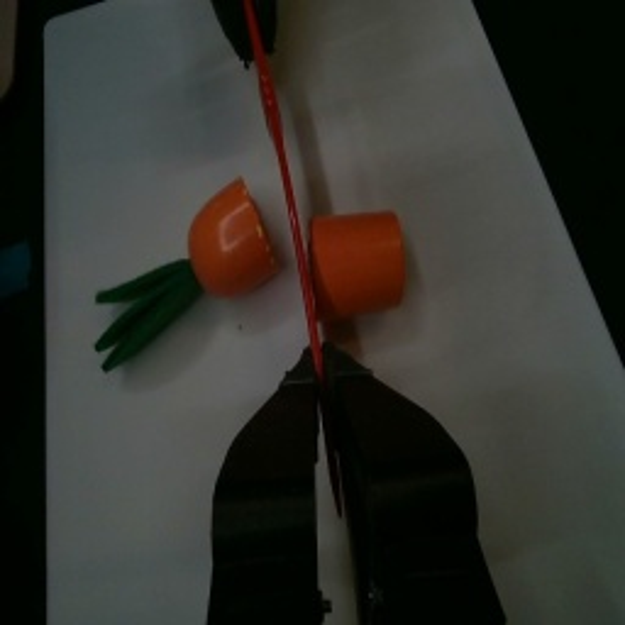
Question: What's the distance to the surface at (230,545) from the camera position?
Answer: Close to 2.7 inches.

